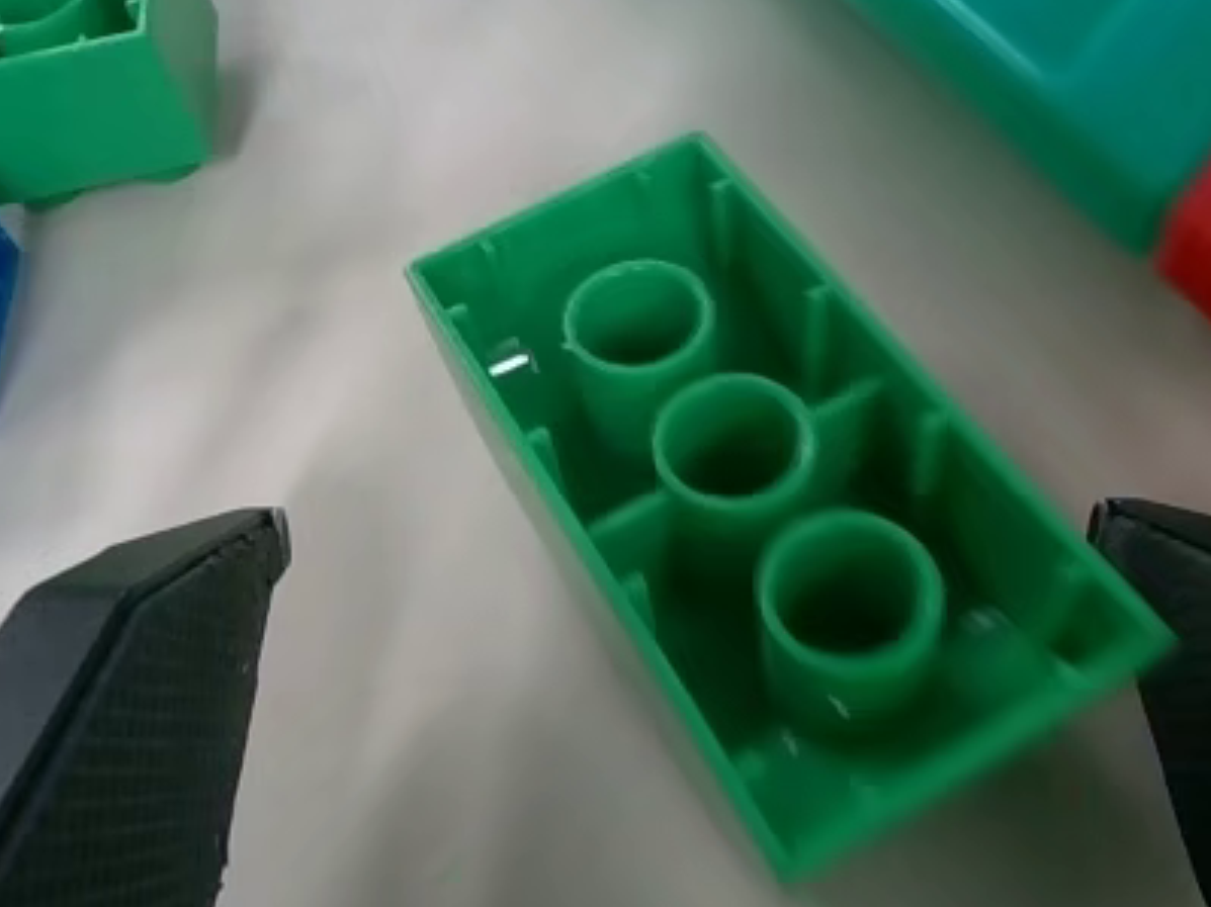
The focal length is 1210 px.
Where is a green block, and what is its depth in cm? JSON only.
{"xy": [860, 611], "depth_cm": 9.1}
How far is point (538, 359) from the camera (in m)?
0.11
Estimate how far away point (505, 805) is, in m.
0.10
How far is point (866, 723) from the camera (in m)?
0.09
